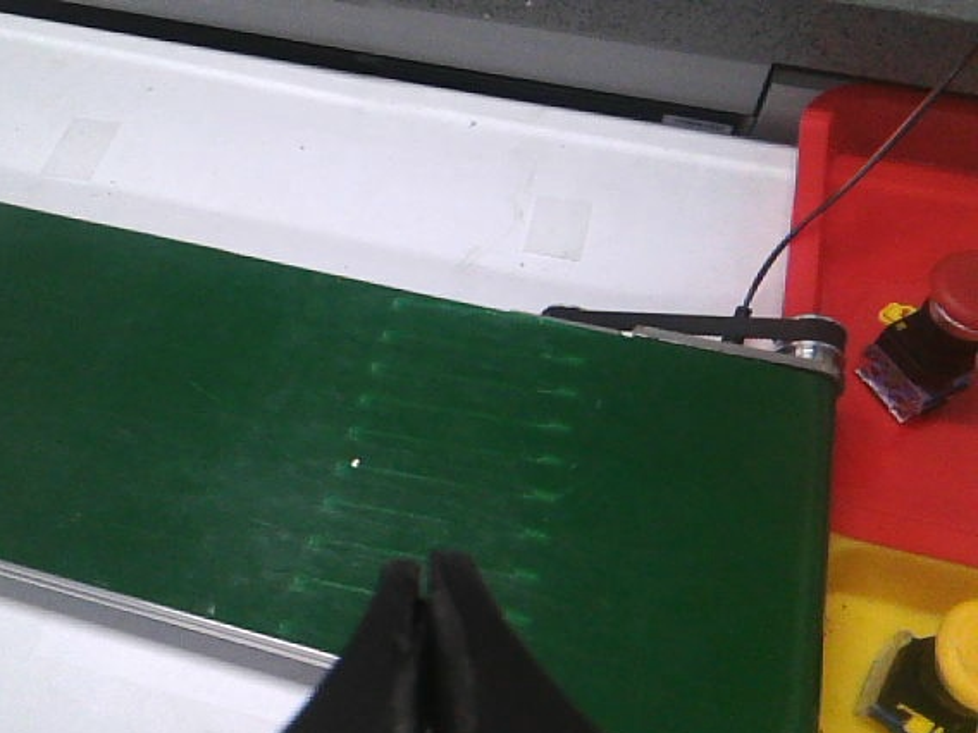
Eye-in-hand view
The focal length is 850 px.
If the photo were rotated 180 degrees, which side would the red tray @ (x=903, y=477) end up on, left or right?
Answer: left
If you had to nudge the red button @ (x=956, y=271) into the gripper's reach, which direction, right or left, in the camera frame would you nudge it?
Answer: left
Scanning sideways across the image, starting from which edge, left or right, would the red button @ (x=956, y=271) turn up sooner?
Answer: right
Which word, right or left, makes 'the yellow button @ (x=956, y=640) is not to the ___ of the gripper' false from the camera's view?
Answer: right
